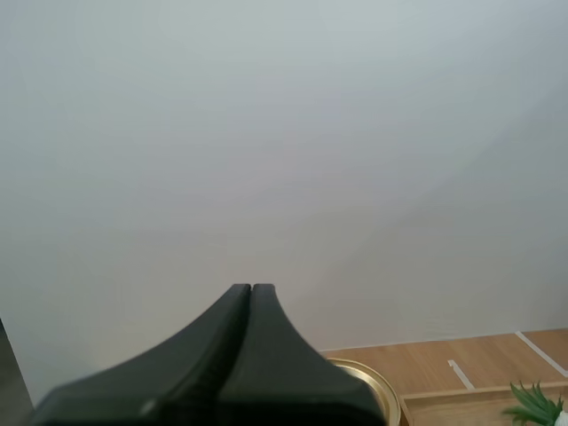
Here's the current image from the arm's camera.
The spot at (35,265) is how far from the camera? It's about 57.5cm away.
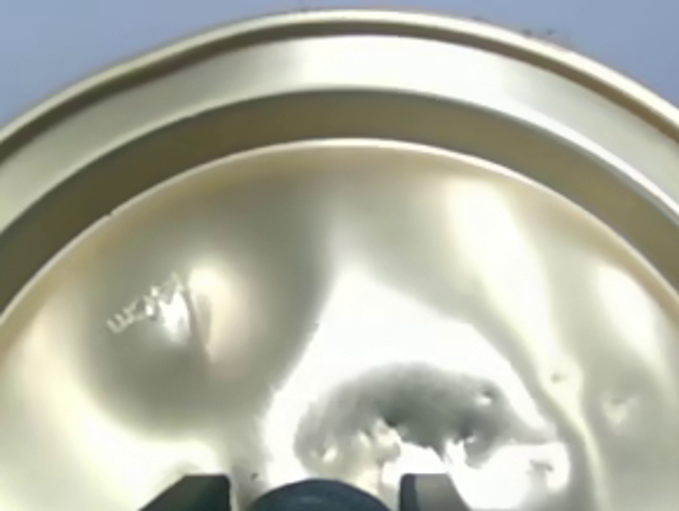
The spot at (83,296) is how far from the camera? It's about 15.9cm away.
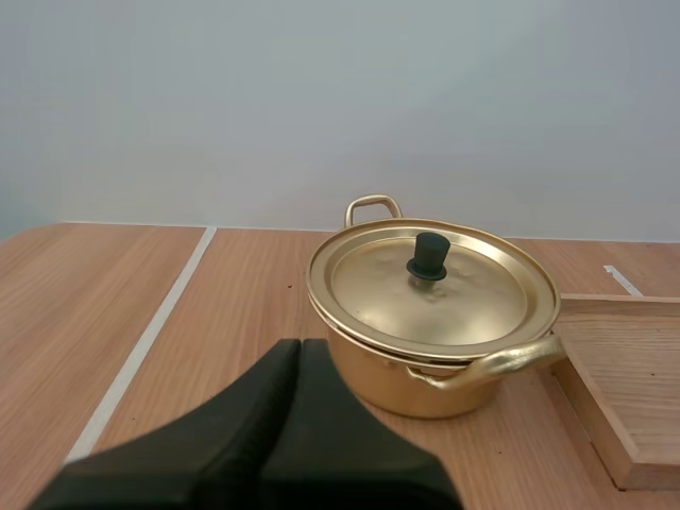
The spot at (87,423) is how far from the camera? It's about 25.6cm away.
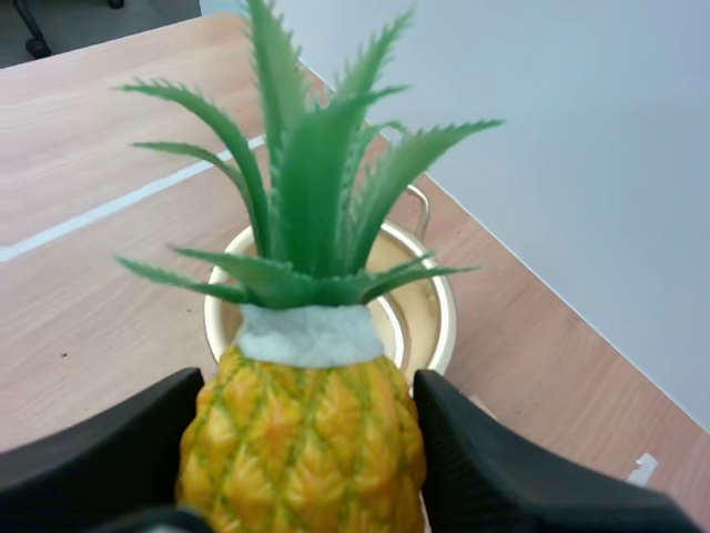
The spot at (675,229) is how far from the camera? It's about 29.0cm away.
